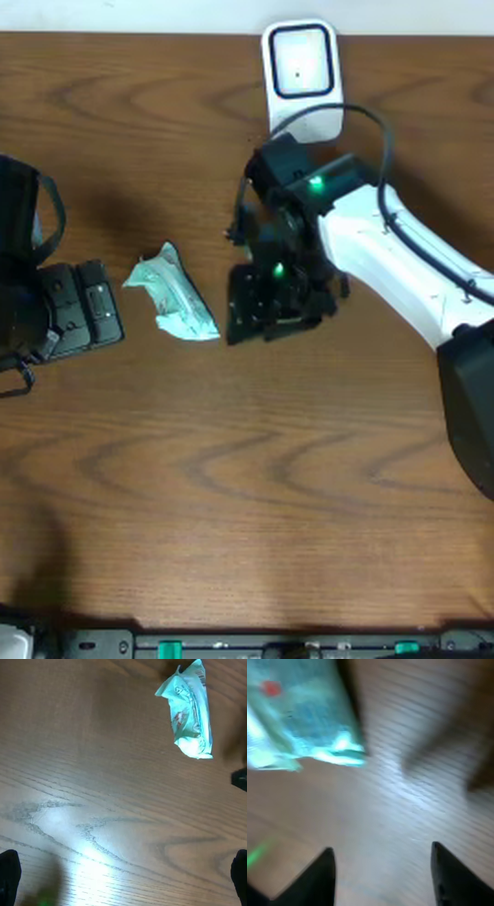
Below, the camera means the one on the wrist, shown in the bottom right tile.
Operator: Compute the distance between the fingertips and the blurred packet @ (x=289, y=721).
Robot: approximately 6.9 centimetres
